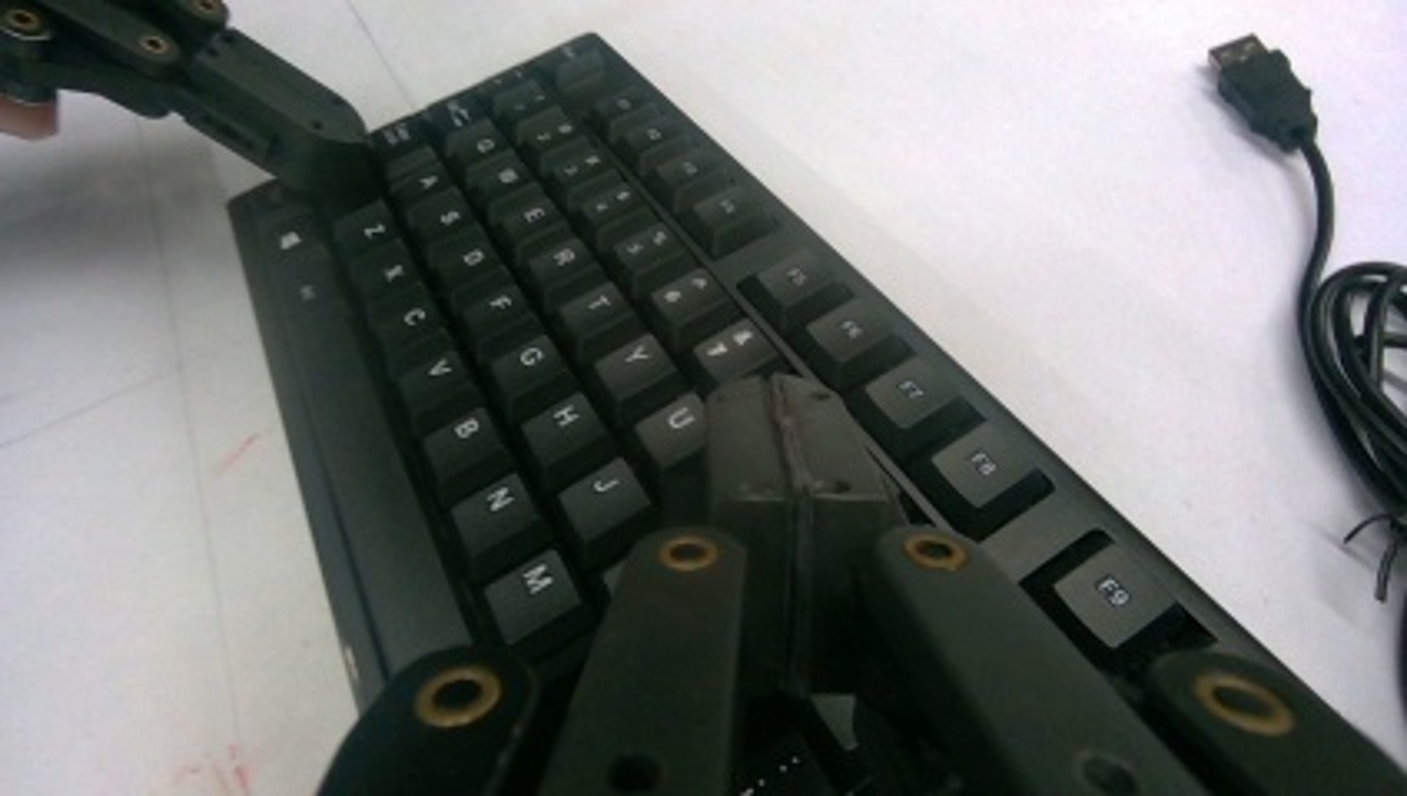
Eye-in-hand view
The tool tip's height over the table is 4 cm.
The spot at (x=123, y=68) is 6 cm above the table.
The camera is 14 cm above the table.
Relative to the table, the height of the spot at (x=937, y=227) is 0 cm.
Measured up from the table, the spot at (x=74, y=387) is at 0 cm.
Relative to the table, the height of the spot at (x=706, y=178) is 2 cm.
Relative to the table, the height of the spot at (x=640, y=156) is 2 cm.
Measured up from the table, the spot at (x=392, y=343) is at 2 cm.
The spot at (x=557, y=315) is 2 cm above the table.
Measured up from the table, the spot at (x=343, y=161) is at 3 cm.
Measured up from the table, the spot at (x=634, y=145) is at 2 cm.
